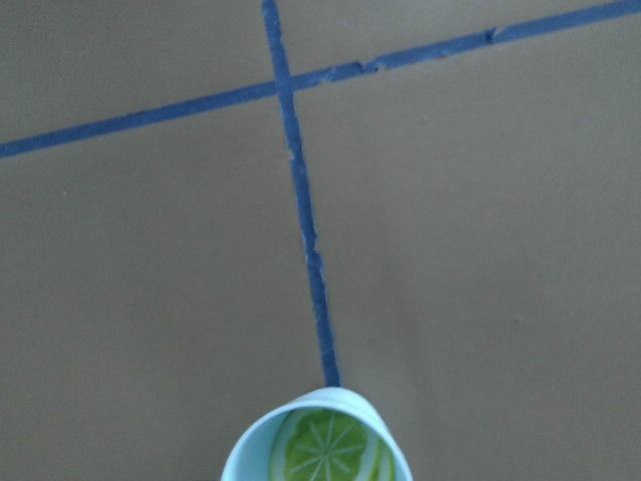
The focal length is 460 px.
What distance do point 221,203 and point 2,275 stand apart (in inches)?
5.91

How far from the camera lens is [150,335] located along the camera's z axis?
28.1cm

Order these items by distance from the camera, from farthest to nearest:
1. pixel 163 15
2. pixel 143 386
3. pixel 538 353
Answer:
pixel 163 15 → pixel 143 386 → pixel 538 353

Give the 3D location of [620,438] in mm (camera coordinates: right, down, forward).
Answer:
(160, 107, 247)

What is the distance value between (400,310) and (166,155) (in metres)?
0.17

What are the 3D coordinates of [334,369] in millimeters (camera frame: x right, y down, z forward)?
(7, 75, 267)

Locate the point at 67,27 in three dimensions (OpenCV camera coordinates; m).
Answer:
(-0.171, -0.143, 0.311)

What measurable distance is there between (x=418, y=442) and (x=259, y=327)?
0.11 meters

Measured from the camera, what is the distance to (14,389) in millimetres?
286

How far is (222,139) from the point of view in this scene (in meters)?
0.29

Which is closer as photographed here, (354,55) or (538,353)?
(538,353)

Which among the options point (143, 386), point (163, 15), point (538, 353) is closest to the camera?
point (538, 353)

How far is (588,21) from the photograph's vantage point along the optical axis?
0.27 m

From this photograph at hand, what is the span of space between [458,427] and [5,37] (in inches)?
15.14

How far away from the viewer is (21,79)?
311 millimetres

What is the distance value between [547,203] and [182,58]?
0.24 m

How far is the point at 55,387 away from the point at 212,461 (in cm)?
10.8

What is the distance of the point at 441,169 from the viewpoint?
27.3cm

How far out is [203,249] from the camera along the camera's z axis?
283mm

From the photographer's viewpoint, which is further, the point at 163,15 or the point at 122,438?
the point at 163,15

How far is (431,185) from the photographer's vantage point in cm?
27.3

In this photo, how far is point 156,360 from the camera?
0.28 m

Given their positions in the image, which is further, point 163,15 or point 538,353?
point 163,15
